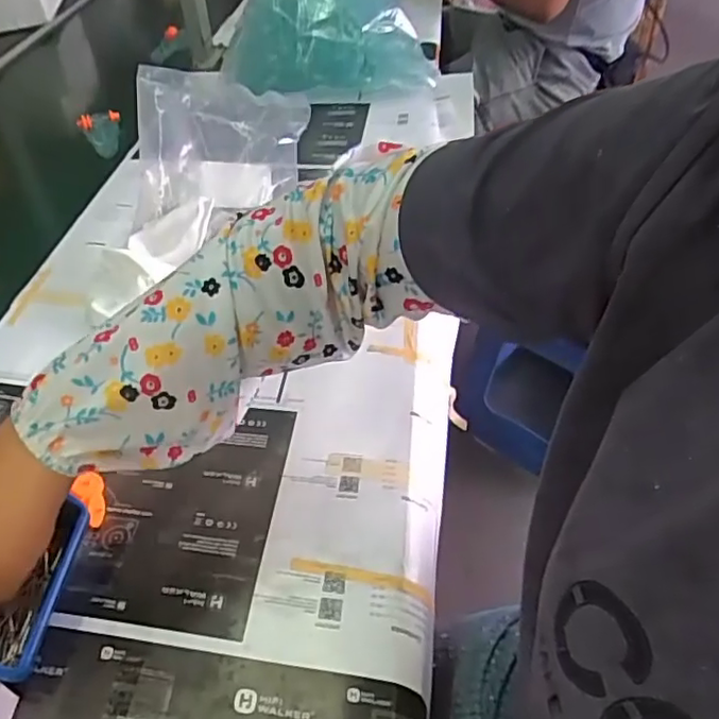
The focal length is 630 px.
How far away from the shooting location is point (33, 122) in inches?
47.83

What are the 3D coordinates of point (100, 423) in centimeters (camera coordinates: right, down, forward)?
(-13.2, 3.2, 31.0)

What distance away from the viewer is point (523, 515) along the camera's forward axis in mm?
1273

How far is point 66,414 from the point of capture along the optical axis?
0.308 meters

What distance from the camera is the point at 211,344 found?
33.1cm

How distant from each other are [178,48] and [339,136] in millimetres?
517

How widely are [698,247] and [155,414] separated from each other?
250mm

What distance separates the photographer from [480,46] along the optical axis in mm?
1336

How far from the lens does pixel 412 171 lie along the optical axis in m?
0.318

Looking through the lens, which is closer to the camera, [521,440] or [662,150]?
[662,150]

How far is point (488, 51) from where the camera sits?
132.2 centimetres

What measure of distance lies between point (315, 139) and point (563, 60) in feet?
2.209

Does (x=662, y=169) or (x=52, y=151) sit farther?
(x=52, y=151)

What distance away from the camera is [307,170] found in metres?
0.769

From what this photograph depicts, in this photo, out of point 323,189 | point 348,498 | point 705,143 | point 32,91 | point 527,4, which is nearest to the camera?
point 705,143

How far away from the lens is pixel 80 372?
0.312m

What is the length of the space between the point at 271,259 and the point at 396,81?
635mm

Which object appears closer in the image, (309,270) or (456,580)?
(309,270)

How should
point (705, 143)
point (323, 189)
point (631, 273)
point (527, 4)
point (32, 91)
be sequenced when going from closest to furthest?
point (705, 143), point (631, 273), point (323, 189), point (527, 4), point (32, 91)

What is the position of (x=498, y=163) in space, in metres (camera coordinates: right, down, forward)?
(0.058, -0.083, 0.278)

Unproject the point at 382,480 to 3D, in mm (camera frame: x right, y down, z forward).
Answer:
(15, 86, 452)

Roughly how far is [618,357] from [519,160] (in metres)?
0.090

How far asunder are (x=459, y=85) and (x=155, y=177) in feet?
1.471
